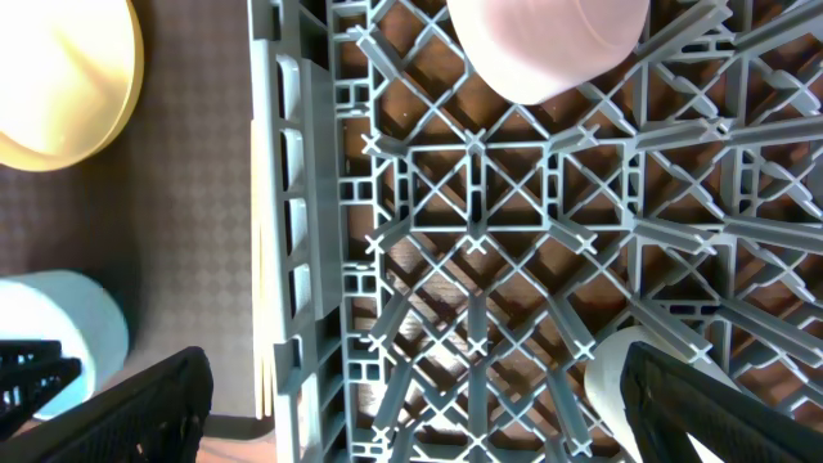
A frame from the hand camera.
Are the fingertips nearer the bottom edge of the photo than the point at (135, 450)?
No.

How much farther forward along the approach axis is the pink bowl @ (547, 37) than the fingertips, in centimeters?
I'd say 12.7 centimeters.

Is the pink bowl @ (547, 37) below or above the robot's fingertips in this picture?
In the picture, the pink bowl @ (547, 37) is above the robot's fingertips.

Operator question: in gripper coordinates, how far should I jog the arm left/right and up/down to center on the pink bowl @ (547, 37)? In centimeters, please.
It's 6.0 centimeters to the right and 7.2 centimeters up.

